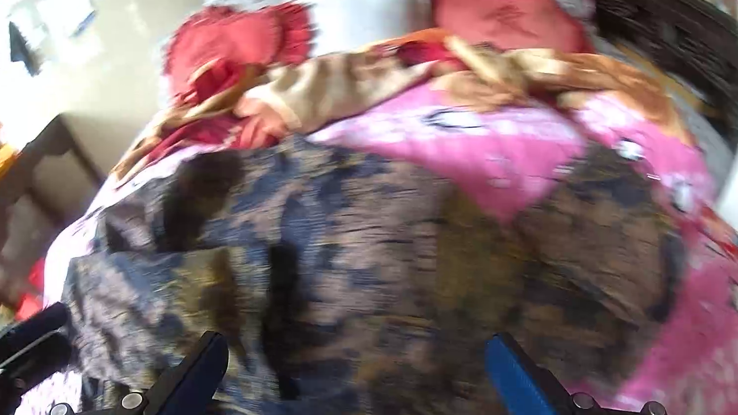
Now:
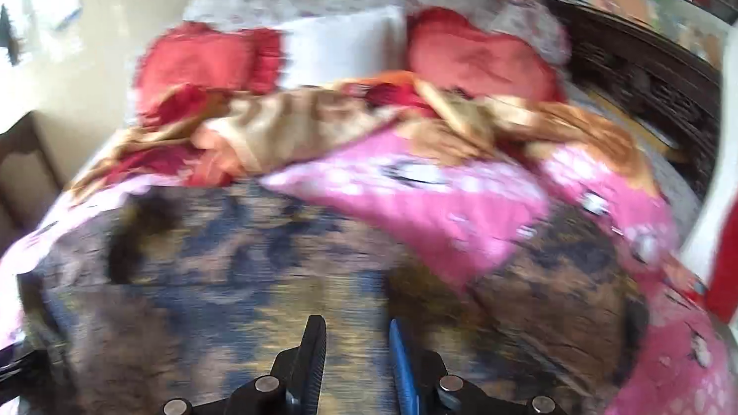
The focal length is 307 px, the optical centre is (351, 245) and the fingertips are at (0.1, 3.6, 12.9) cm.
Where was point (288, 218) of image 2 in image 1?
[335, 165]
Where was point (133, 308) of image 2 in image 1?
[190, 264]
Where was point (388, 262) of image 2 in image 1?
[434, 195]
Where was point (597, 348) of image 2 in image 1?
[638, 277]
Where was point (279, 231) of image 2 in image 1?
[326, 178]
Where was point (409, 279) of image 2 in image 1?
[455, 211]
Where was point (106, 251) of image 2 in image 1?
[160, 215]
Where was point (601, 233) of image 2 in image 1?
[637, 175]
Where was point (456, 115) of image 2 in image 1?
[486, 65]
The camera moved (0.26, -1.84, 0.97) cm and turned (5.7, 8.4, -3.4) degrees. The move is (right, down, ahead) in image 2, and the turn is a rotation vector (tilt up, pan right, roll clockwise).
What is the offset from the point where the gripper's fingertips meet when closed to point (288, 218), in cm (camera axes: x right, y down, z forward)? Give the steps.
Same point in image 1: (335, 165)
Lens distortion: too large to triangulate
Depth by eye ≈ 19.9 cm
Right of the camera = (x - centre x) * depth / focal length = (288 - 351) * 19.9 / 307 = -4.1 cm
Down from the camera = (y - centre y) * depth / focal length = (218 - 245) * 19.9 / 307 = -1.8 cm
From the fingertips = (right, down, depth) - fingertips = (-4.1, -1.8, 19.9) - (0.1, 3.6, 12.9) = (-4.2, -5.4, 7.0) cm
Would the fingertips close on that exact spot? no
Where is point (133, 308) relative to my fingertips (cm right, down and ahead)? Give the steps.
Same point in image 1: (190, 264)
Lens distortion: too large to triangulate
Depth by eye ≈ 16.8 cm
Right of the camera ≈ -14.9 cm
Down from the camera ≈ 4.3 cm
From the fingertips = (right, down, depth) - fingertips = (-14.9, 4.3, 16.8) - (0.1, 3.6, 12.9) = (-15.0, 0.7, 3.9) cm
Would the fingertips close on that exact spot? no
